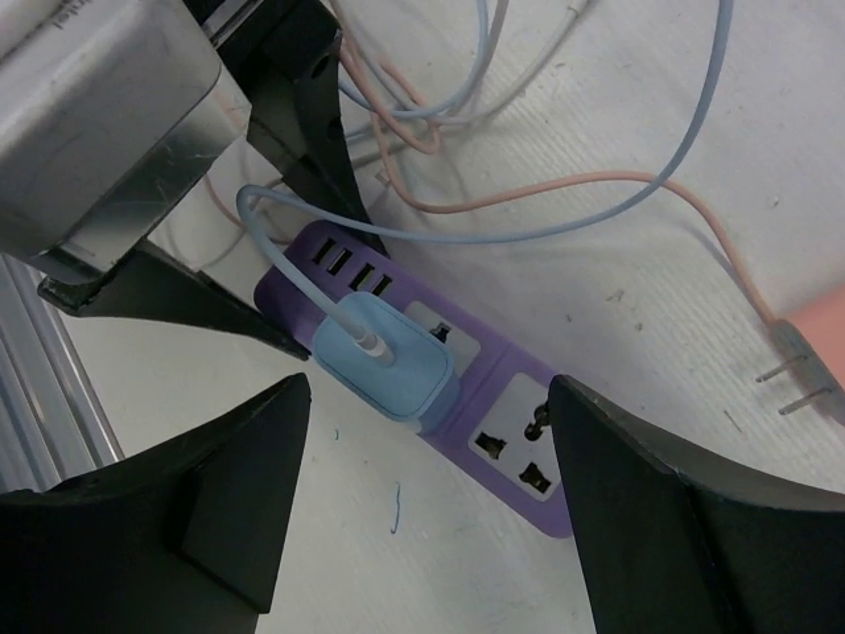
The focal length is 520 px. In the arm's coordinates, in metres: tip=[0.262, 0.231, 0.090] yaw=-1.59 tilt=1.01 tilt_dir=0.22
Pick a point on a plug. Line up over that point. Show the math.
Plug: pixel (811, 333)
Where the gripper would land: (428, 387)
Error right in the picture: about 0.116 m
Error up in the picture: about 0.018 m
Picture right, in the arm's axes = (cos(yaw), sin(yaw)) = (cos(-1.59), sin(-1.59)) = (-0.019, -1.000)
Picture up, in the arm's axes = (-sin(yaw), cos(yaw)) = (1.000, -0.019)
Move = error right * picture right + error up * picture up = 0.116 * (-0.019, -1.000) + 0.018 * (1.000, -0.019) = (0.016, -0.116) m
Target = tip + move = (0.262, 0.231) + (0.016, -0.116) = (0.278, 0.115) m
Length of the move = sqrt(0.016^2 + (-0.116)^2) = 0.117 m
Lined up before the move (within 0.02 m)? 0.117 >= 0.02, so no
